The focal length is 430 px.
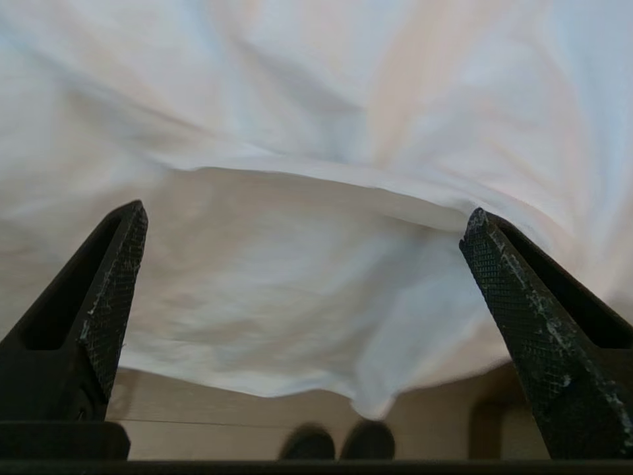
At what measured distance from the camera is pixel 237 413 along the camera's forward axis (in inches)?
31.73

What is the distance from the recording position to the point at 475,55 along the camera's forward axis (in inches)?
10.36

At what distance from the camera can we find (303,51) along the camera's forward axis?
0.739ft

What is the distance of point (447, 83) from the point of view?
25.8 cm

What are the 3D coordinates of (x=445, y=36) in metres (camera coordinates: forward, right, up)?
(0.259, 0.076, 0.120)

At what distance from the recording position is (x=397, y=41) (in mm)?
247

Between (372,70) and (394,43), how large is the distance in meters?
0.02

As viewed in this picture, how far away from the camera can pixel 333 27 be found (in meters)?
0.23

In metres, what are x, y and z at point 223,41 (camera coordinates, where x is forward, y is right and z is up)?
(0.217, -0.048, 0.102)

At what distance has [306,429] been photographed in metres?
0.85

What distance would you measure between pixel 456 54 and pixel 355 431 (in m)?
0.82

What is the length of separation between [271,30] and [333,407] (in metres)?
0.81

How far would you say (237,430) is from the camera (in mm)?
803

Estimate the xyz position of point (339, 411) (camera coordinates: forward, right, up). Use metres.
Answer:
(0.886, 0.047, -0.363)

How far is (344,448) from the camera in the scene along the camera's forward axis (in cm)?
88.4
